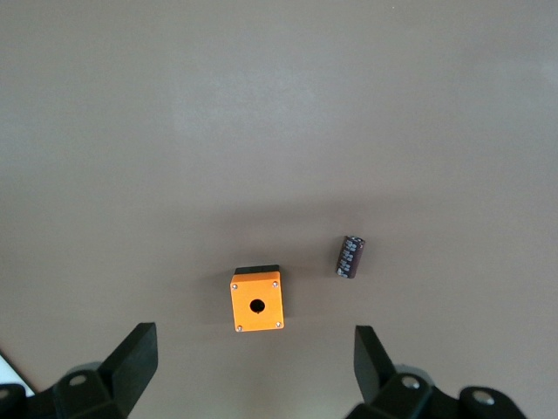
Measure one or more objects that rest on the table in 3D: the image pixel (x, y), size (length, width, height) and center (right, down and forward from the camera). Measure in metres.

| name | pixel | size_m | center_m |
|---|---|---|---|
| orange control box | [255, 291] | [0.083, 0.072, 0.062] | [-0.032, 0.132, 0.521] |
| black cylindrical capacitor | [350, 253] | [0.064, 0.029, 0.028] | [0.110, 0.072, 0.529] |

